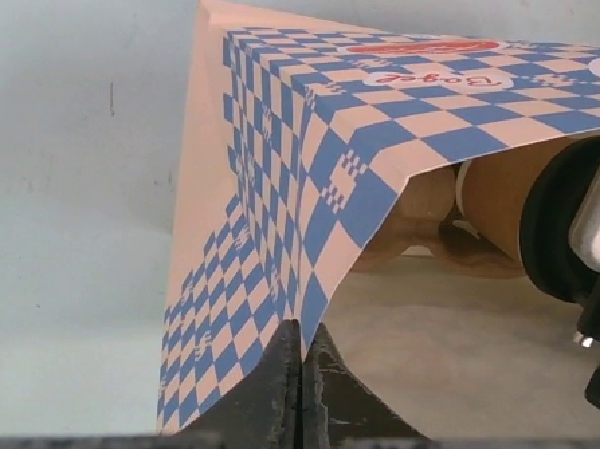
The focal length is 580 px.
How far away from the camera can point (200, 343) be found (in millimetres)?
203

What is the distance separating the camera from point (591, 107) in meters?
0.13

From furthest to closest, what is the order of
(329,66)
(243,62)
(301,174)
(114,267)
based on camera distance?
(114,267), (243,62), (329,66), (301,174)

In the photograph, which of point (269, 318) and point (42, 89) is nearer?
point (269, 318)

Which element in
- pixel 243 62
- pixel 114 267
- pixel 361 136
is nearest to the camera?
pixel 361 136

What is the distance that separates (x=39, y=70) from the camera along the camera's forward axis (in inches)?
16.13

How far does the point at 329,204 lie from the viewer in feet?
0.44

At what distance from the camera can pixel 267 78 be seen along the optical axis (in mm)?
188

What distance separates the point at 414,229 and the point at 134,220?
0.612 feet

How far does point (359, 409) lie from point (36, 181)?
355 millimetres

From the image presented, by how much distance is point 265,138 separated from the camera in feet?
0.60

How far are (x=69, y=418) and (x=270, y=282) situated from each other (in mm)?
243

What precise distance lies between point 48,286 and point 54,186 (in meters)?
0.07

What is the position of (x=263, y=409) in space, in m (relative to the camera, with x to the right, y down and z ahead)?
(-0.006, 0.028, 0.086)

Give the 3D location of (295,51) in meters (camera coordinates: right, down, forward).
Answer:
(-0.001, -0.058, 0.199)

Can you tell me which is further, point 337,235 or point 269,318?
point 269,318

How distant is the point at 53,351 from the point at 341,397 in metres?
0.31

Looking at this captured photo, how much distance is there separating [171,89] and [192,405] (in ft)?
0.96

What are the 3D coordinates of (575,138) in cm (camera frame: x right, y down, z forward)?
(13.5, -4.2, 28.3)

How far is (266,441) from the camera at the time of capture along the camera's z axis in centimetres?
7.3

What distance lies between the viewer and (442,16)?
508mm

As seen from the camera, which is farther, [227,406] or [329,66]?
[329,66]

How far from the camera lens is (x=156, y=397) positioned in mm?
360
